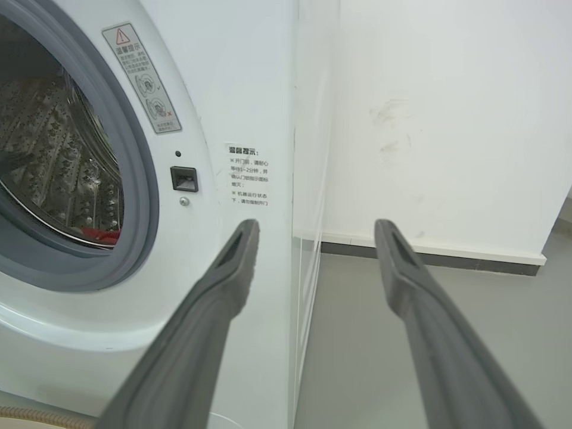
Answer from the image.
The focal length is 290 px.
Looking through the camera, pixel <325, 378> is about 60.2 cm away.
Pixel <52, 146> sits 63.8 cm from the camera.
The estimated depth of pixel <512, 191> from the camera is 75.5 cm.
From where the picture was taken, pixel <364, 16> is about 66.5 cm away.
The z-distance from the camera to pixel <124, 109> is 25.1 cm.
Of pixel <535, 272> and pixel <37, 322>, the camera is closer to pixel <37, 322>.
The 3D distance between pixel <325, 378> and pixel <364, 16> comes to 81.8 cm.
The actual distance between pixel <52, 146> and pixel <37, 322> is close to 39.0 cm.
